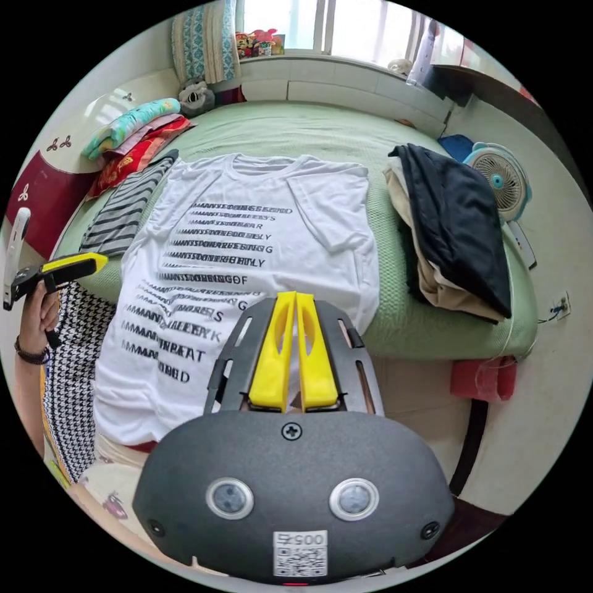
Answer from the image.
Prompt: Would you say the point at (399, 403) is behind the point at (398, 255), depth-wise, from the camera's view?
Response: Yep

Prompt: I want to know how far the point at (216, 256) is from the camera. I need it in centimeters.
Response: Approximately 25.3 centimeters

Prompt: How far does the camera sit from the point at (238, 293)? I need it in centimeters.
Response: Approximately 23.9 centimeters

Prompt: Quick one: depth of the point at (292, 272)? I need it in centimeters.
Response: Approximately 23.9 centimeters

